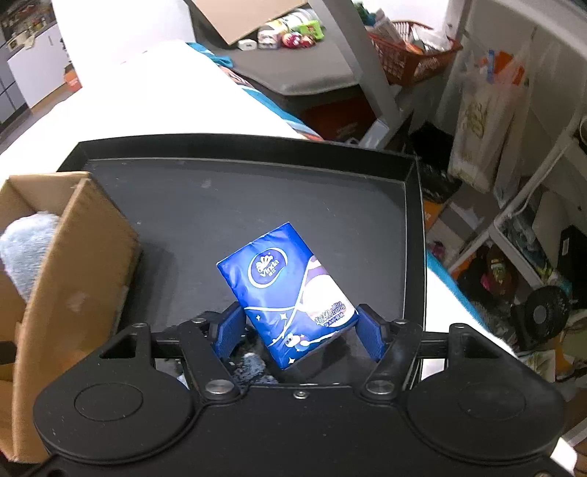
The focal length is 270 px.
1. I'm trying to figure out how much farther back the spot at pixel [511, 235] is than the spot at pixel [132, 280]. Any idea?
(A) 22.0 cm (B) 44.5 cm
A
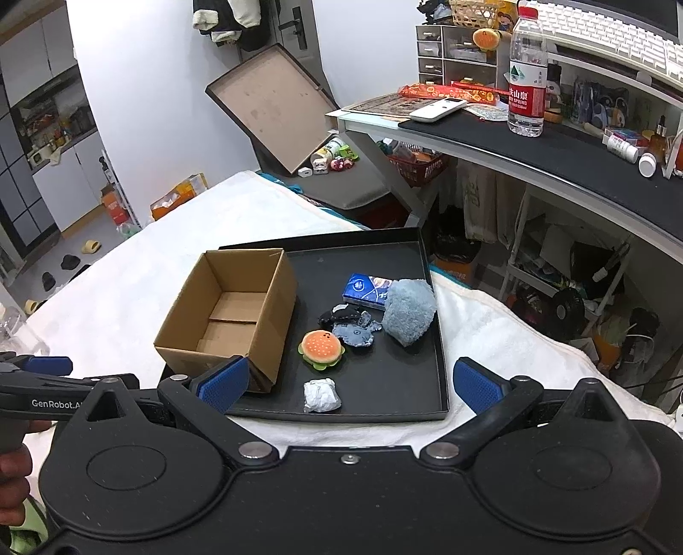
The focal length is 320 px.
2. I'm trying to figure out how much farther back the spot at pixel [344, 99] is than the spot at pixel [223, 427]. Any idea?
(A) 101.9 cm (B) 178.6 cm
A
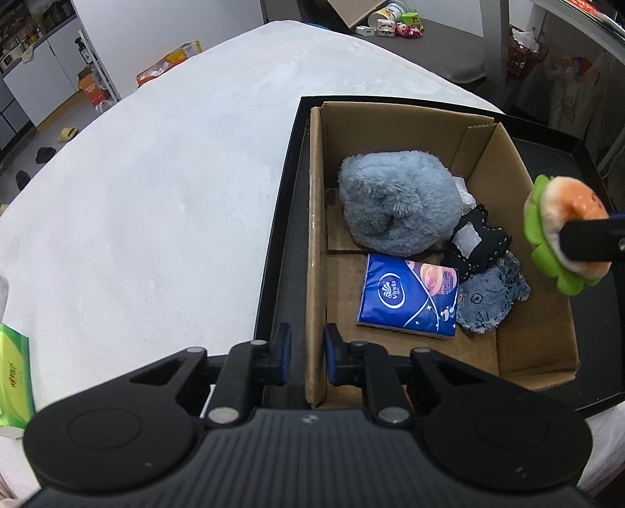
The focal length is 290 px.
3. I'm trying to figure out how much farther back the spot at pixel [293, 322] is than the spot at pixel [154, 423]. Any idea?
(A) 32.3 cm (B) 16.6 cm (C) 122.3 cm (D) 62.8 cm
B
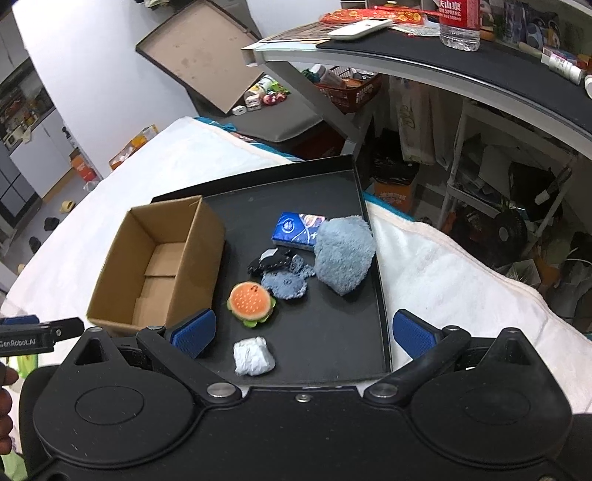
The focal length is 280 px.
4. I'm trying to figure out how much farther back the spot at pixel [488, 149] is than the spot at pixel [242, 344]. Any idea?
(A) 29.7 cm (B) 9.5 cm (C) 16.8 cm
A
